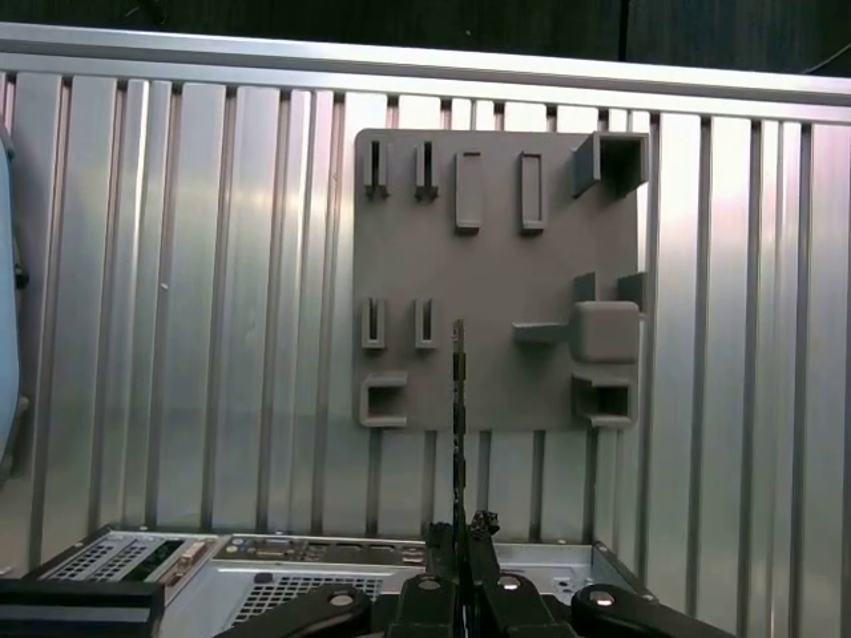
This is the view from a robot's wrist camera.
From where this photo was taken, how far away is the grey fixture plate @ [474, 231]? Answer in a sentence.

The grey fixture plate @ [474, 231] lies at roughly 37.9cm from the camera.

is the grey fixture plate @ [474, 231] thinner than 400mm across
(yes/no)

yes

